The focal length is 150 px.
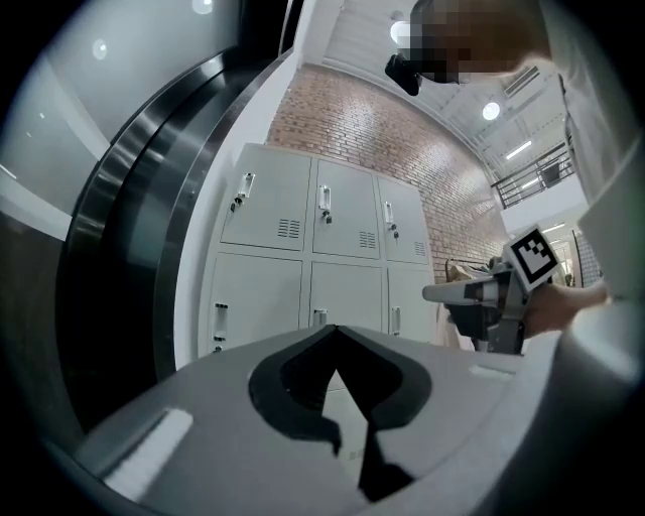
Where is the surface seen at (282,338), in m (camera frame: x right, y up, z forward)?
(-0.024, -0.049, 0.083)

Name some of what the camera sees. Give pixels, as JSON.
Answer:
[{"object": "lockers", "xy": [343, 223]}]

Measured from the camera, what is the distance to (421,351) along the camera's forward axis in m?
0.06

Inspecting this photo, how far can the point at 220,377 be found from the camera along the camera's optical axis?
0.148 ft

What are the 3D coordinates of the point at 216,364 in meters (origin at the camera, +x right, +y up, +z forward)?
(-0.049, -0.050, 0.053)

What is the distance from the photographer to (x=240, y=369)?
0.171 ft

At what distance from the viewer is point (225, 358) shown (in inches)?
2.29

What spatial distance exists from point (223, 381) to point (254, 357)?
0.064ft

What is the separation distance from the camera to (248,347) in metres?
0.07

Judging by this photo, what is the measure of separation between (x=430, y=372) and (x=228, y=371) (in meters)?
0.09

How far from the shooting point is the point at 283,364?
0.06 m

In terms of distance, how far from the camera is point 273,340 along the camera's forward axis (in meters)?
0.08

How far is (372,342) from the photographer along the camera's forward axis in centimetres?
7.7
